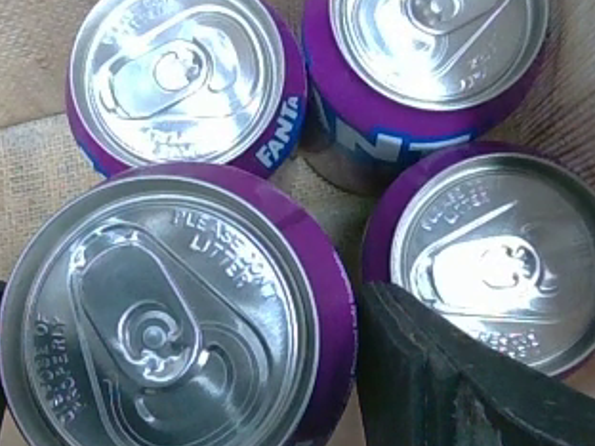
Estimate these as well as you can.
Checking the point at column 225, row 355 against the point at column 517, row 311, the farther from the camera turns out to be the point at column 517, row 311.
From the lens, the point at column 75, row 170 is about 29.2 centimetres away.
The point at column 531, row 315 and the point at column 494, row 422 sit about 10.5 centimetres from each other.
